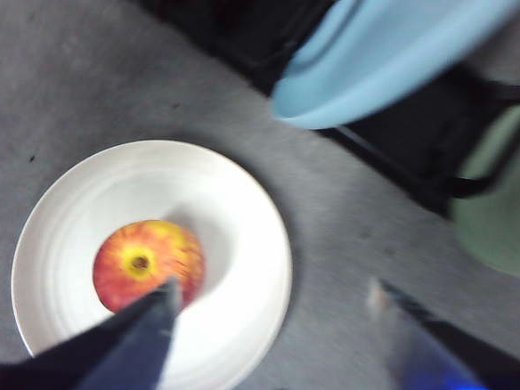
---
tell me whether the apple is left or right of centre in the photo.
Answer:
left
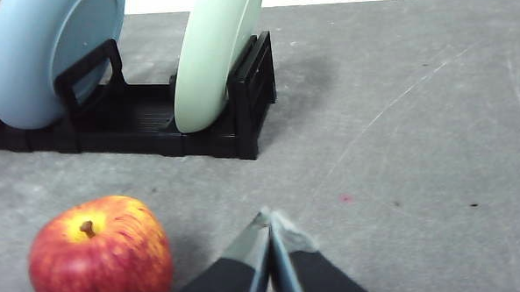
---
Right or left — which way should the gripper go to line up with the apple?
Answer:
left
